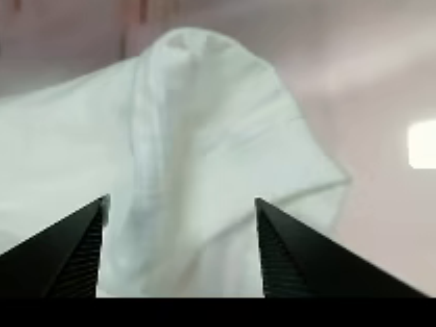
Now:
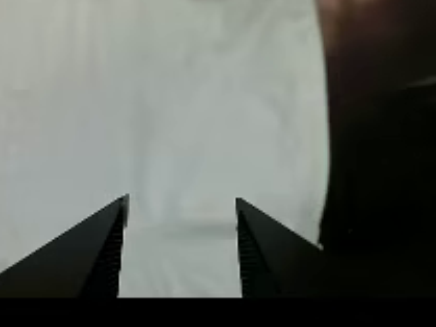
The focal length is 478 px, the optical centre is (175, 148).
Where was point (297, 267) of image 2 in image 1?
on the gripper
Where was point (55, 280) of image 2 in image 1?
on the gripper
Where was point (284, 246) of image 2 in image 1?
on the gripper
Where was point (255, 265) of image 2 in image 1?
on the gripper
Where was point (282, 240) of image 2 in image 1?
on the gripper
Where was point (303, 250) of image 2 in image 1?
on the gripper
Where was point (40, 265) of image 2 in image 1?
on the gripper
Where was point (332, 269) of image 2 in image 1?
on the gripper
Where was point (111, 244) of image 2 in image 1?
on the gripper
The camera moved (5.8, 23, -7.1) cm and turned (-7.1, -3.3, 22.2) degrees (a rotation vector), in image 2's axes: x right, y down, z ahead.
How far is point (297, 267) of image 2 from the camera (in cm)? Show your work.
Same point in image 1: it moves with the camera, so can't triangulate
Depth: about 13.9 cm
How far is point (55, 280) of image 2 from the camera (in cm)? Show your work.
Same point in image 1: it moves with the camera, so can't triangulate
Depth: about 12.9 cm
